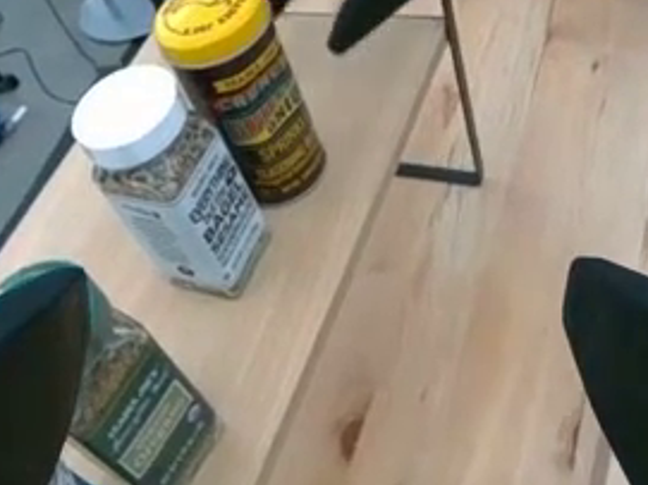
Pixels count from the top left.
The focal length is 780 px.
the jar at (168, 177) real width - 2.1 in
length (the jar at (168, 177)) - 4.4 in
straight-line distance the jar at (168, 177) to the yellow lid at (216, 13) - 2.9 in
